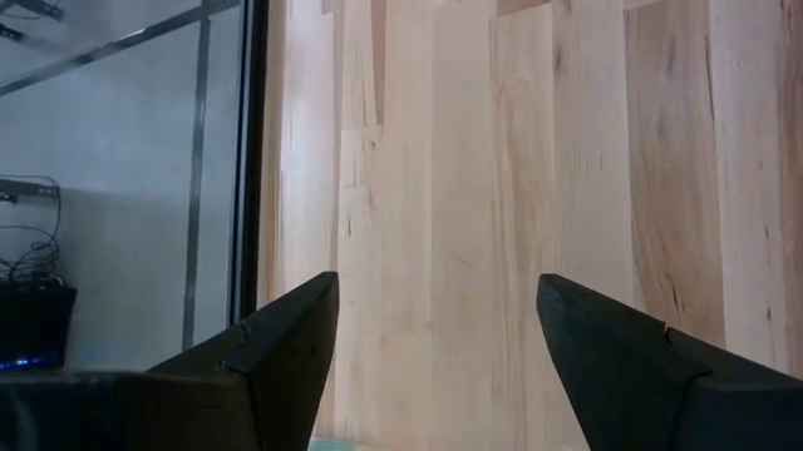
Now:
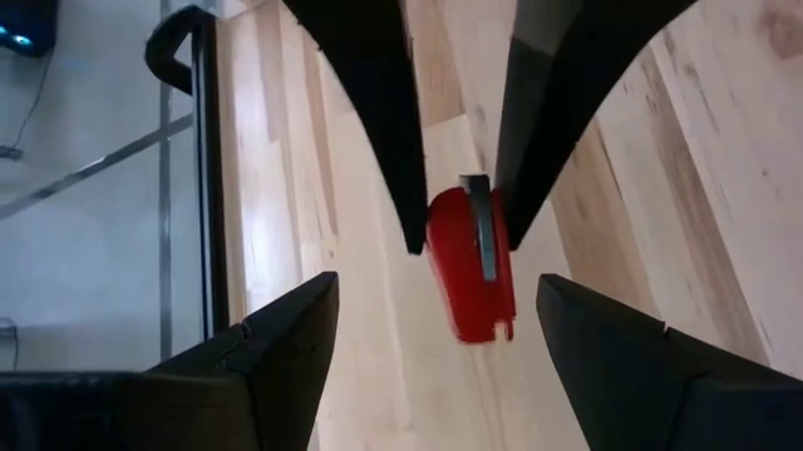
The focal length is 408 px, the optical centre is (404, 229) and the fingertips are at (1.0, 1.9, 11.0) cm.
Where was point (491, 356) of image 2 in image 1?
[525, 273]
